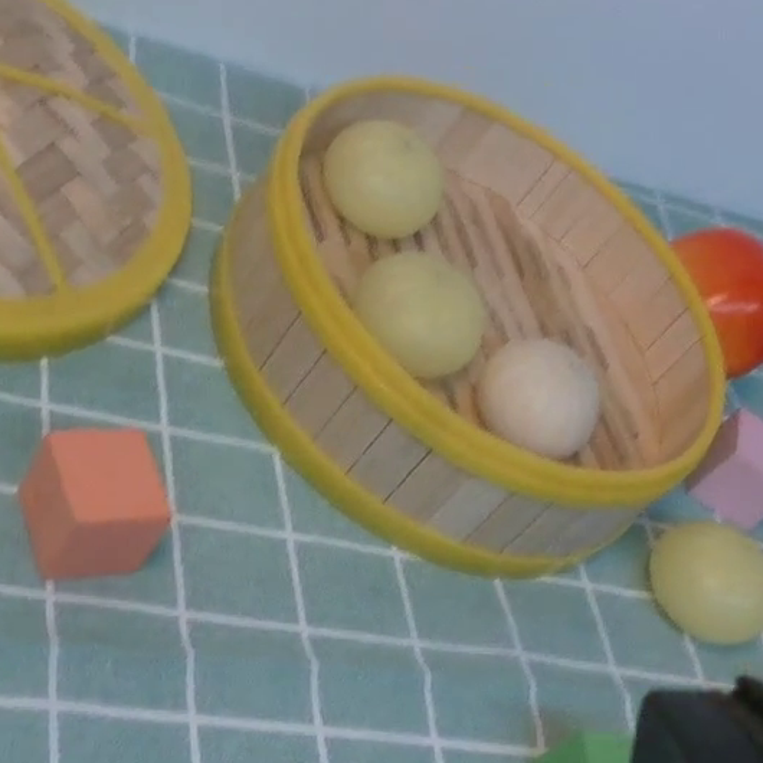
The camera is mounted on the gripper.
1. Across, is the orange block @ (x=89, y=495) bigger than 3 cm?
yes
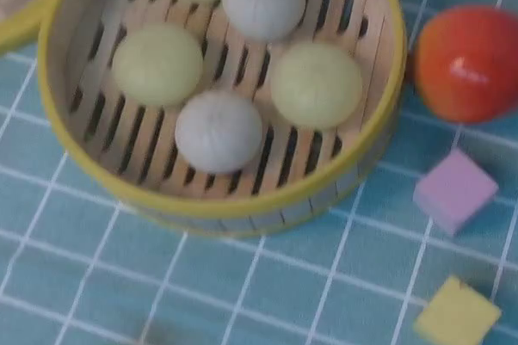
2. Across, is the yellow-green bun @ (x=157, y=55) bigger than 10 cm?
no
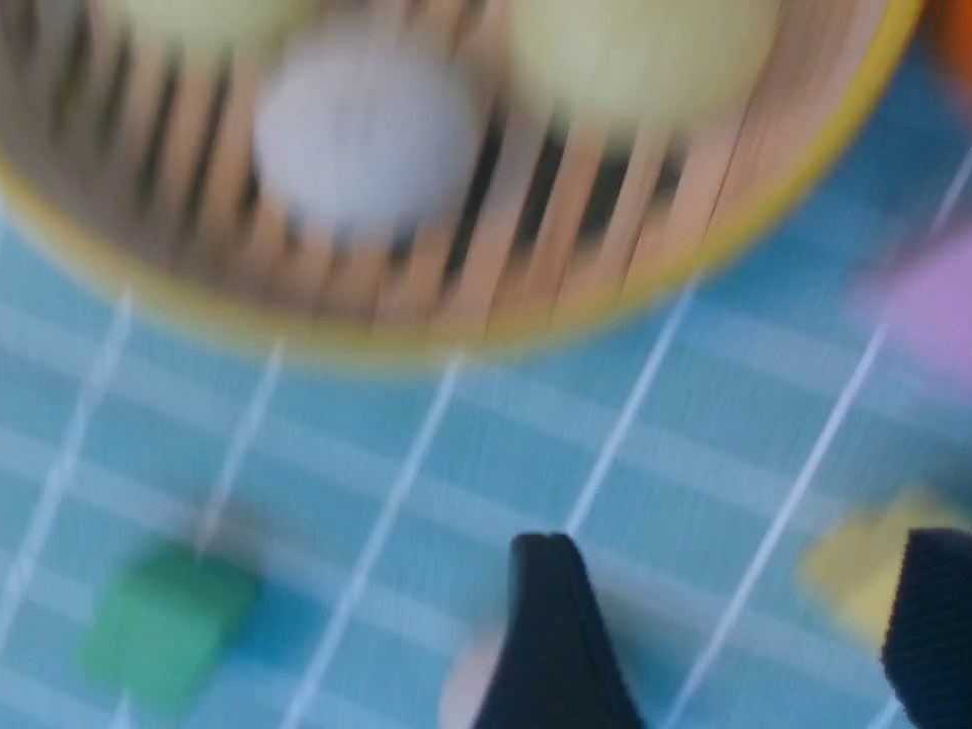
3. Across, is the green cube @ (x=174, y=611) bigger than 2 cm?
yes
